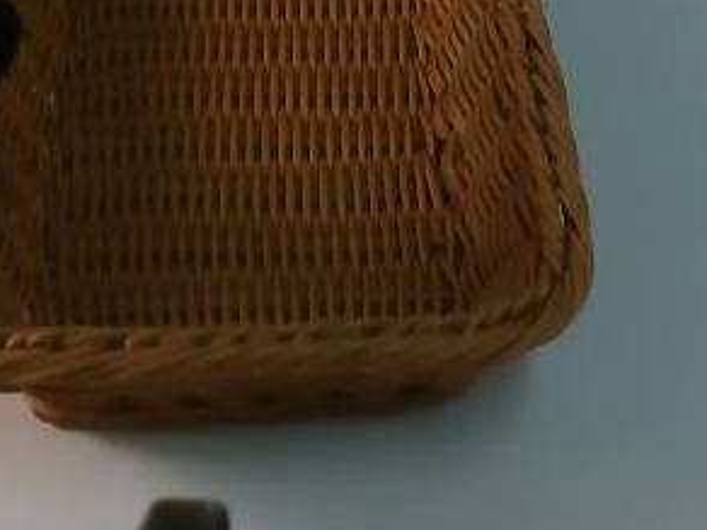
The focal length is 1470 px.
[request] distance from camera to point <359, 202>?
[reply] 50.4 cm from the camera.
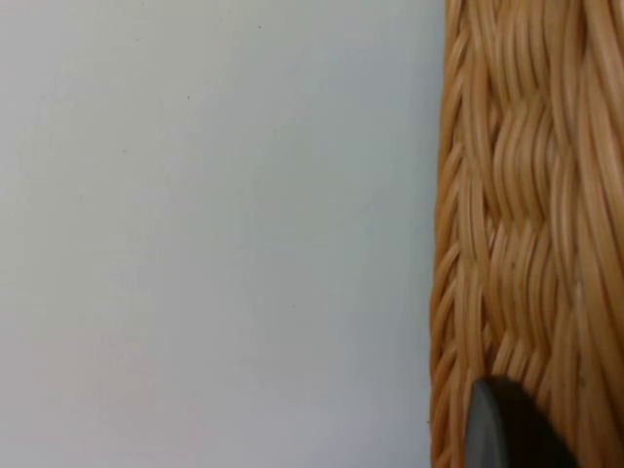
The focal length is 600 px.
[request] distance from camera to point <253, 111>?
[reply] 25.1 cm from the camera.
